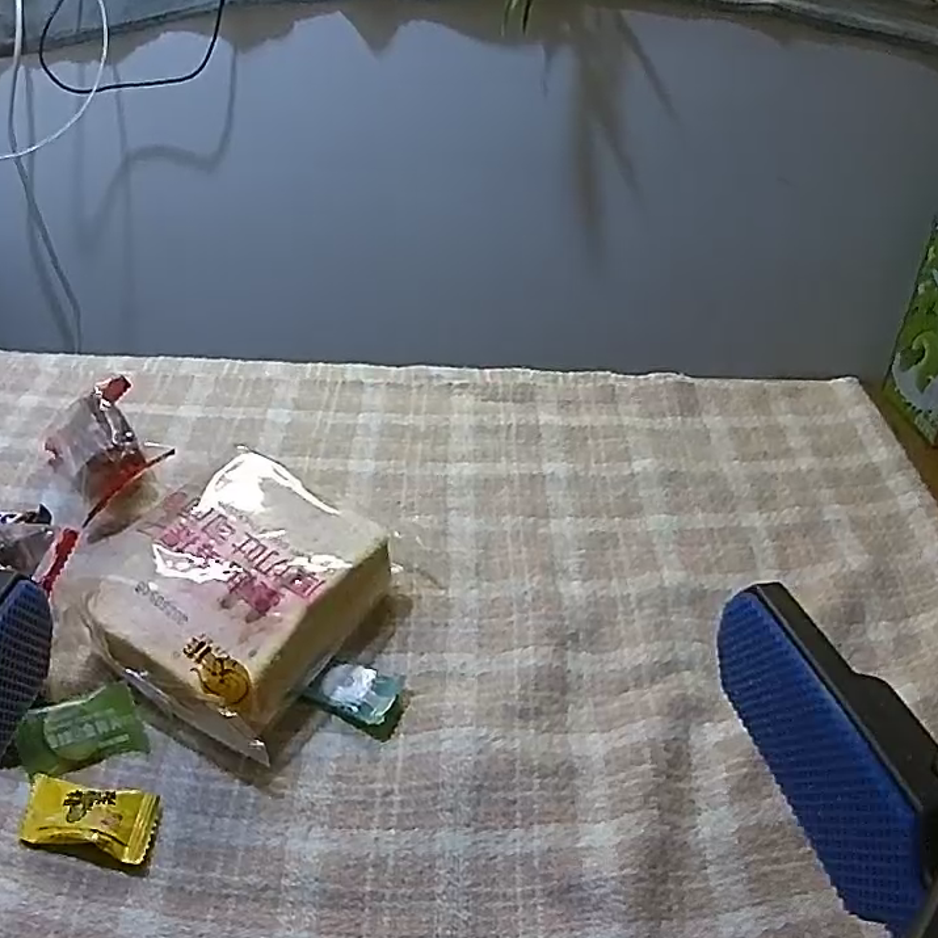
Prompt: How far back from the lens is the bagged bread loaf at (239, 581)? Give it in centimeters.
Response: 28.1 centimeters or so.

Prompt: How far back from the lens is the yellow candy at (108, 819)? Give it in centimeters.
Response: 21.6 centimeters or so.

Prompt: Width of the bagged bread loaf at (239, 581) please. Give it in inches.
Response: The bagged bread loaf at (239, 581): about 3.5 inches.

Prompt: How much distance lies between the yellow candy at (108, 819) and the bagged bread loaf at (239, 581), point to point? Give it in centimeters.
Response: They're about 9.9 centimeters apart.

